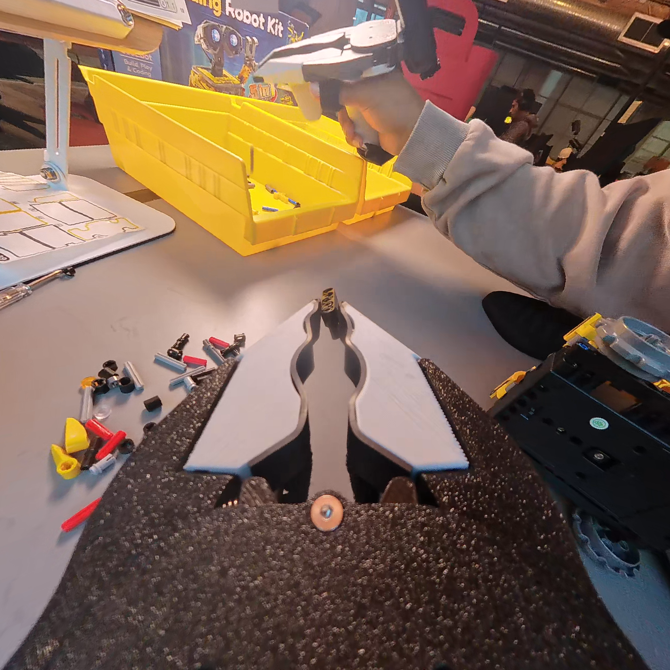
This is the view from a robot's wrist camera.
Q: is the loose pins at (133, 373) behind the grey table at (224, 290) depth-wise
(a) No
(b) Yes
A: a
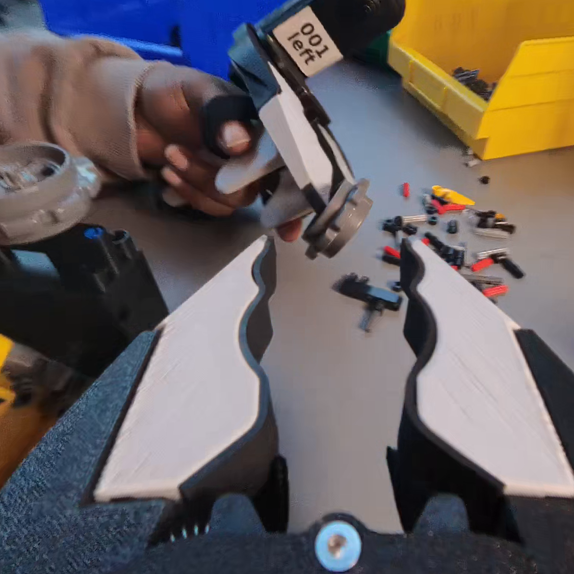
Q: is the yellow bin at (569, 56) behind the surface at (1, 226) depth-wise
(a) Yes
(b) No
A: a
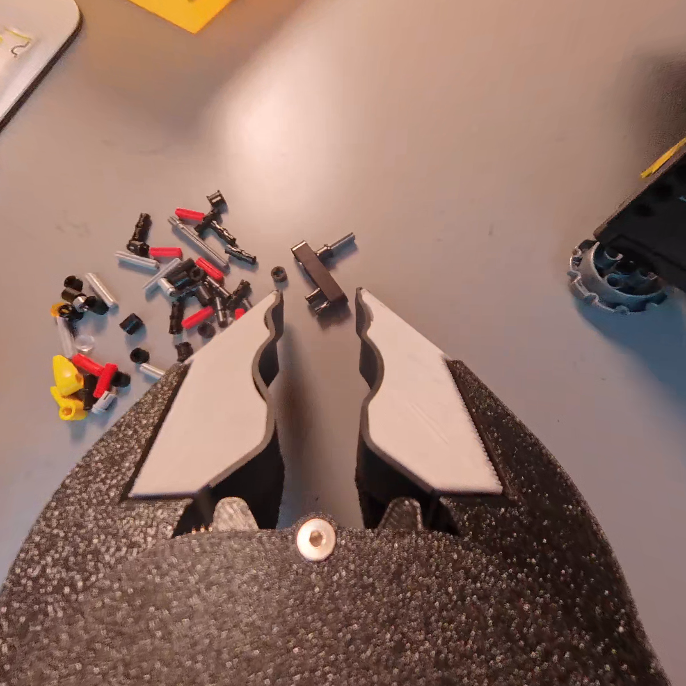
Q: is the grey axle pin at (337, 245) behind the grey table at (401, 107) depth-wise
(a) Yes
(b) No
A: b
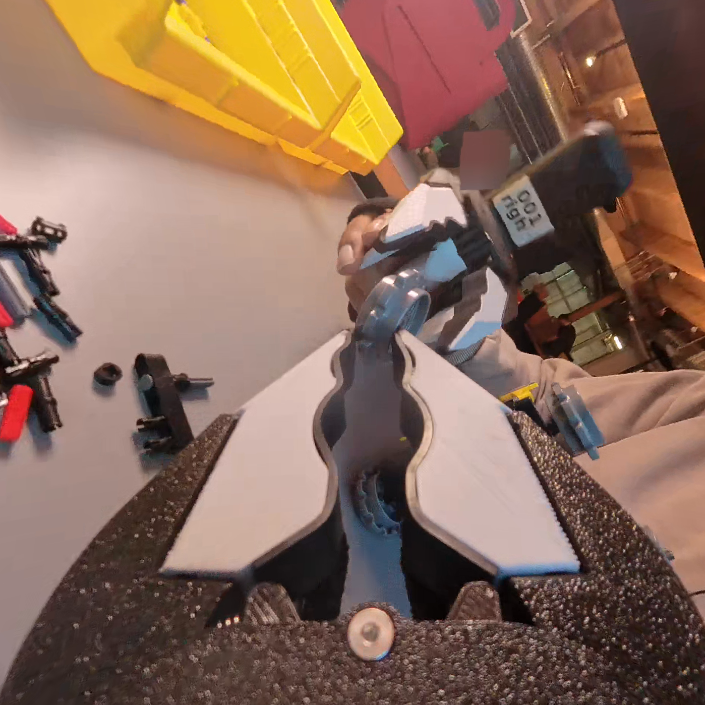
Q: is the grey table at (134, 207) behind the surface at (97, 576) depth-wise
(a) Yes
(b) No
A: a
